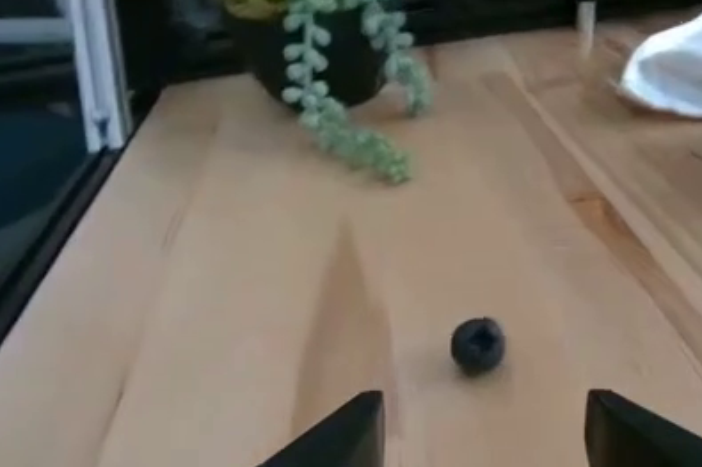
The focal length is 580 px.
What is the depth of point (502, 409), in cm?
15.3
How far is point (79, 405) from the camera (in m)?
0.169
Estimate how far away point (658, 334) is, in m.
0.169
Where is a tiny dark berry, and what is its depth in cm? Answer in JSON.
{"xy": [475, 340], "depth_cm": 16.0}
